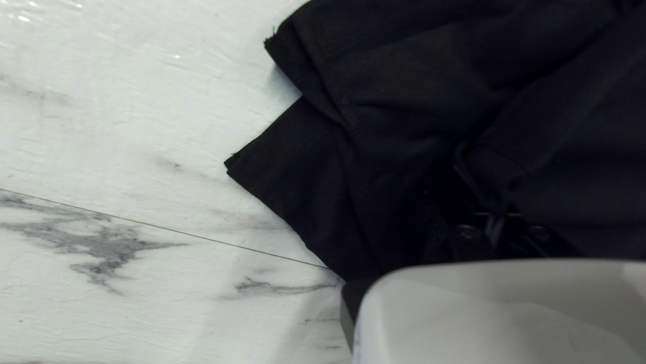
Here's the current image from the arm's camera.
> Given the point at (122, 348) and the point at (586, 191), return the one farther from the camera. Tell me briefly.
The point at (122, 348) is deeper.
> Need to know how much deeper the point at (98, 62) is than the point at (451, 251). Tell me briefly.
The point at (98, 62) sits 51 mm further back.
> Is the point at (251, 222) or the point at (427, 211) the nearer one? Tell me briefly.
Pretty sure it's the point at (427, 211).
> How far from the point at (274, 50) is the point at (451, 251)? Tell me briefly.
It's about 122 mm.
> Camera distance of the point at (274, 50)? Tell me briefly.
Approximately 172 mm.
